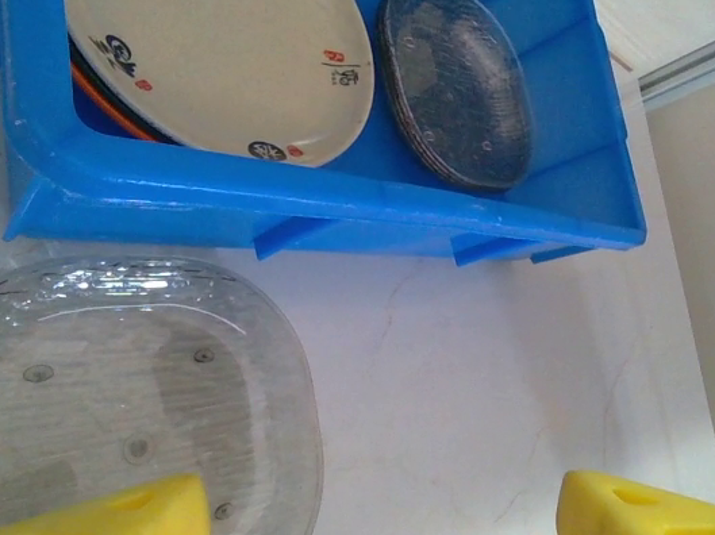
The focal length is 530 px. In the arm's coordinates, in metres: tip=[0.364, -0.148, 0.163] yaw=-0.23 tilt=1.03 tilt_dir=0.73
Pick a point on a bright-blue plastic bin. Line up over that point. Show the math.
Bright-blue plastic bin: at (83, 184)
Going straight down, the gripper lands at: (110, 491)
Error right in the image ≈ -0.046 m
Error up in the image ≈ 0.068 m
Image right, in the arm's axes = (cos(yaw), sin(yaw)) = (cos(-0.23), sin(-0.23)) = (0.974, -0.228)
Image up, in the arm's axes = (-sin(yaw), cos(yaw)) = (0.228, 0.974)
Move = error right * image right + error up * image up = -0.046 * (0.974, -0.228) + 0.068 * (0.228, 0.974) = (-0.029, 0.077) m
Target = tip + move = (0.364, -0.148) + (-0.029, 0.077) = (0.335, -0.071) m
Length of the move = sqrt((-0.029)^2 + 0.077^2) = 0.082 m
Already lined up (within 0.02 m)? 0.082 >= 0.02, so no
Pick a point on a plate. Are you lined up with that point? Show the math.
Plate: at (248, 66)
Going straight down, the gripper lands at: (110, 491)
Error right in the image ≈ 0.025 m
Error up in the image ≈ 0.189 m
Image right, in the arm's axes = (cos(yaw), sin(yaw)) = (cos(-0.23), sin(-0.23)) = (0.974, -0.228)
Image up, in the arm's axes = (-sin(yaw), cos(yaw)) = (0.228, 0.974)
Move = error right * image right + error up * image up = 0.025 * (0.974, -0.228) + 0.189 * (0.228, 0.974) = (0.067, 0.178) m
Target = tip + move = (0.364, -0.148) + (0.067, 0.178) = (0.431, 0.030) m
Length of the move = sqrt(0.067^2 + 0.178^2) = 0.190 m
Lined up (within 0.02 m)? 0.190 >= 0.02, so no
